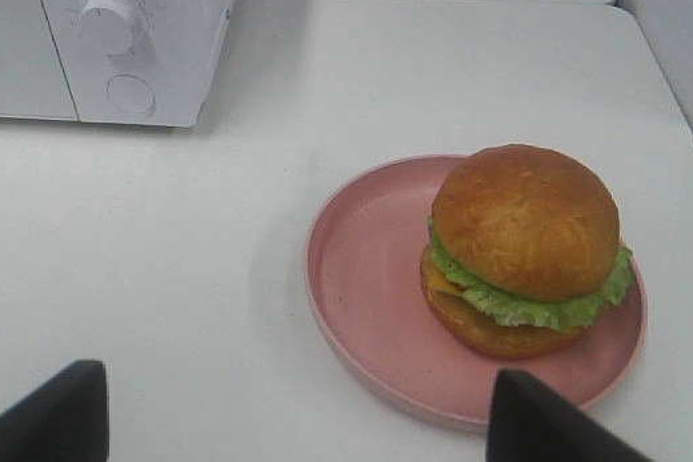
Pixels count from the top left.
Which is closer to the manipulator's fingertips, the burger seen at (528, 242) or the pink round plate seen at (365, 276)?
the burger

